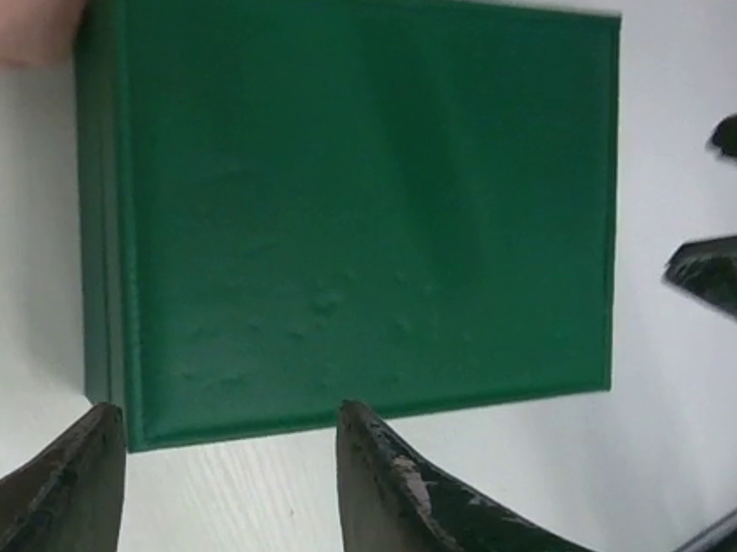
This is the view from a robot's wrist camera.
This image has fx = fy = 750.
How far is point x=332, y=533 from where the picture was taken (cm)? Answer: about 40.9 cm
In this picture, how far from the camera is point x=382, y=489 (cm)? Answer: about 9.8 cm
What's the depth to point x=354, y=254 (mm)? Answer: about 298 mm
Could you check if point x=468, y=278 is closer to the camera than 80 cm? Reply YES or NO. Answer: YES
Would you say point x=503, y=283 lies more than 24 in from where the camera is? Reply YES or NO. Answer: NO
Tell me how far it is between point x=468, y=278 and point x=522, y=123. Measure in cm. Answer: about 7.1 cm
